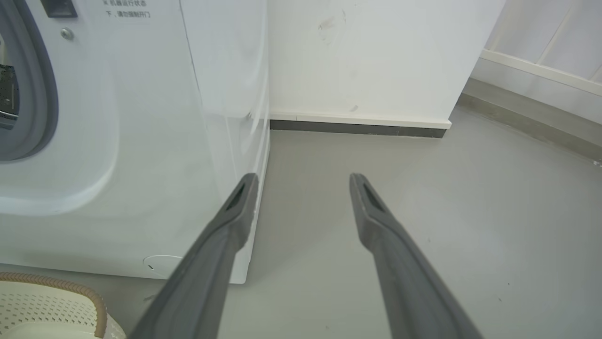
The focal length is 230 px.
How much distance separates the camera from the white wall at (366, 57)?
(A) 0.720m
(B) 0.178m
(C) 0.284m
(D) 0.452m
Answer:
A
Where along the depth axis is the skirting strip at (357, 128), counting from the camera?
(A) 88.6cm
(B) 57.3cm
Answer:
A
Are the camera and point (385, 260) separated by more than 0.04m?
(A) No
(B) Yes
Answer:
B
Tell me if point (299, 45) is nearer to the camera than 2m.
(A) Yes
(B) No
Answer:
A
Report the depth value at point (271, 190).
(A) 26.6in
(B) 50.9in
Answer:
A
